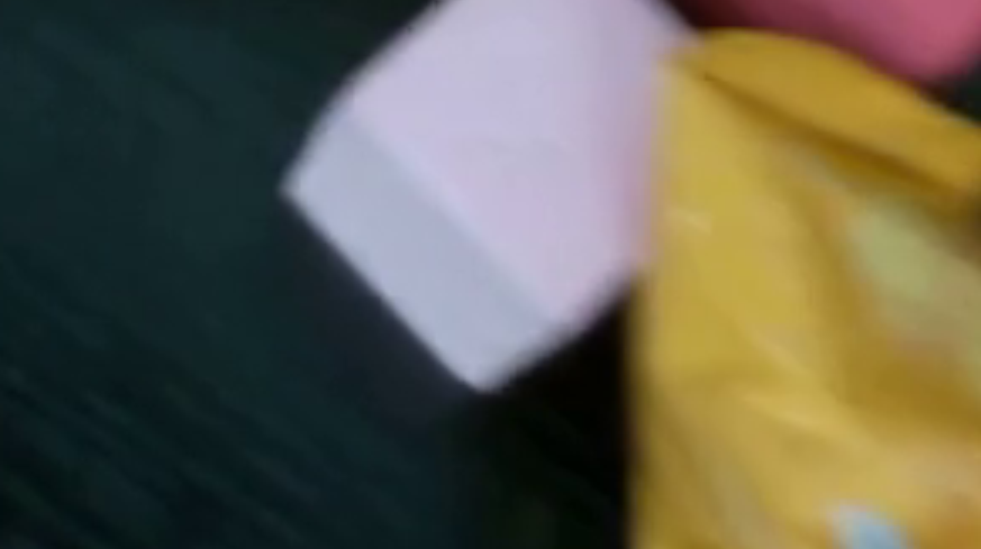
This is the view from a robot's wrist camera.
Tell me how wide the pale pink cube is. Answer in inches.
Around 1.9 inches.
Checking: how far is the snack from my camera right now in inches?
Around 8.6 inches.
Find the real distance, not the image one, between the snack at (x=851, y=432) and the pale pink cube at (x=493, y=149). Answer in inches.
Around 2.0 inches.
